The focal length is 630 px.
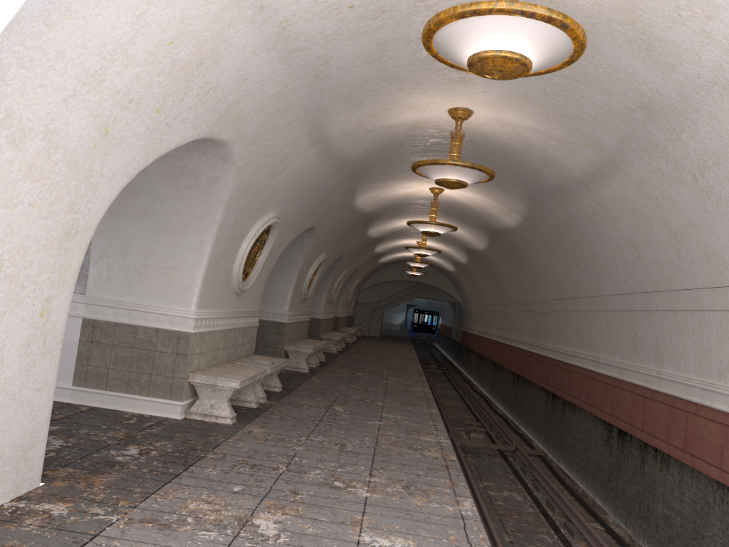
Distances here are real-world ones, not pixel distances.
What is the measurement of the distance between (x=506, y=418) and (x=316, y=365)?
6.13 m

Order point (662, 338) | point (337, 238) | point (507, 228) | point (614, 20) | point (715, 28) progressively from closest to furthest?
1. point (715, 28)
2. point (614, 20)
3. point (662, 338)
4. point (507, 228)
5. point (337, 238)

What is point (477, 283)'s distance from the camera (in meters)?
23.3

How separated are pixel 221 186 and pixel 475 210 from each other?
793 centimetres

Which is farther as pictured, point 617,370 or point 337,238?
point 337,238

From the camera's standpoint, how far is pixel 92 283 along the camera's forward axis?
725 centimetres

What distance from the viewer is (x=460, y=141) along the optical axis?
7545 mm

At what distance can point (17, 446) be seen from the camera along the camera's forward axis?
13.3ft

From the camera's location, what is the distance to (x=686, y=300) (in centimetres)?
701

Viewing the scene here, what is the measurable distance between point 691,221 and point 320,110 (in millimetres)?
3943

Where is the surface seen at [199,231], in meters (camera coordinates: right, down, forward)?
(-1.84, -0.47, 7.06)

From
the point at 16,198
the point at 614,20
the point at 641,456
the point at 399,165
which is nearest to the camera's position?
the point at 16,198

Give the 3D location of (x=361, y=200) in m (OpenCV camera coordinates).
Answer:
(-0.06, -1.43, 12.36)

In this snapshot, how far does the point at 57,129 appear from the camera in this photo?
362cm

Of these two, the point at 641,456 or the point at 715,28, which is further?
the point at 641,456

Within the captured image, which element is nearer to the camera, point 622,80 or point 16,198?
point 16,198

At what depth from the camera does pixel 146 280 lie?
7210mm

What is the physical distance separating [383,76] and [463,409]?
46.8 ft

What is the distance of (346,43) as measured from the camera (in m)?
5.39

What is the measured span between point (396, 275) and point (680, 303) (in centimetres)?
2455

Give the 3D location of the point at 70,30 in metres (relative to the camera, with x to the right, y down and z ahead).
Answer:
(-1.51, -1.24, 3.24)

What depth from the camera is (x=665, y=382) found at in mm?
7580

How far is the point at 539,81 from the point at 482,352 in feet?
60.5
